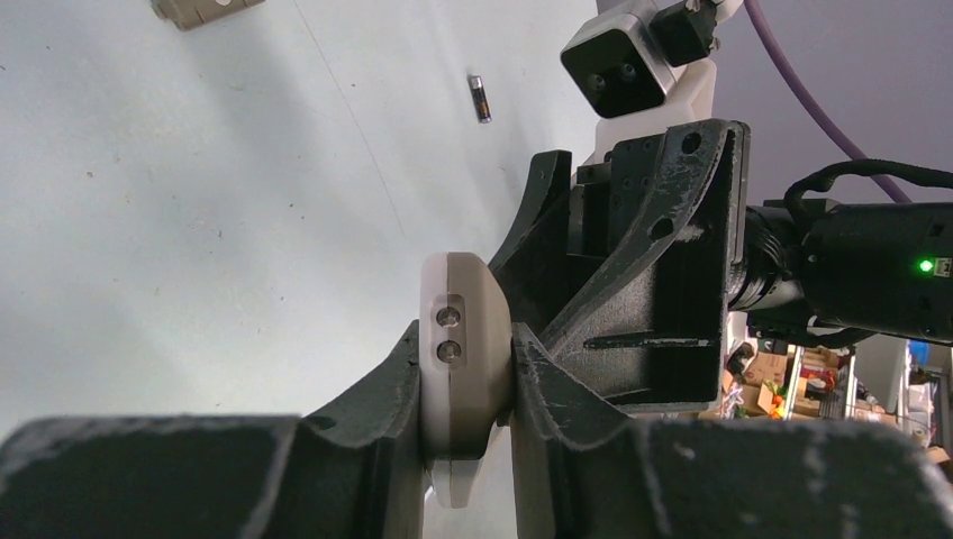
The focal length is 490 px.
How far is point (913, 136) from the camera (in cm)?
56.9
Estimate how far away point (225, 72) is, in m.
0.272
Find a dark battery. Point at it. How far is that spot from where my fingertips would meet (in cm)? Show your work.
Where the fingertips would meet: at (474, 332), depth ~ 14.9 cm
Dark battery: at (481, 106), depth ~ 44.7 cm
Forward = object depth - fingertip depth = 44.7 - 14.9 = 29.8 cm
Right of the fingertips ~ 0.3 cm
Down from the fingertips ~ -17.1 cm
Straight-line distance = sqrt(forward**2 + right**2 + down**2) = sqrt(29.8**2 + 0.3**2 + (-17.1)**2) = 34.4 cm
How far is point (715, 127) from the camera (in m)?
0.159
